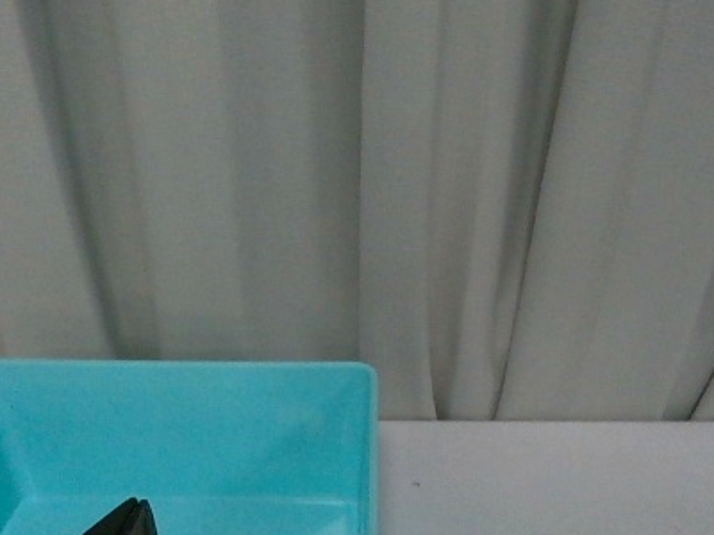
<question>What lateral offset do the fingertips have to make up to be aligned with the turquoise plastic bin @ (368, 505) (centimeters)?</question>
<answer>0.8 cm to the left</answer>
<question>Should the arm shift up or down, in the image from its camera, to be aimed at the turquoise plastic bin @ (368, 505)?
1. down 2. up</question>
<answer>1</answer>
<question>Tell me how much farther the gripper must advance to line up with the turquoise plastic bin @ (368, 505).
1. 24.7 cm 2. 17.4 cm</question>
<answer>2</answer>
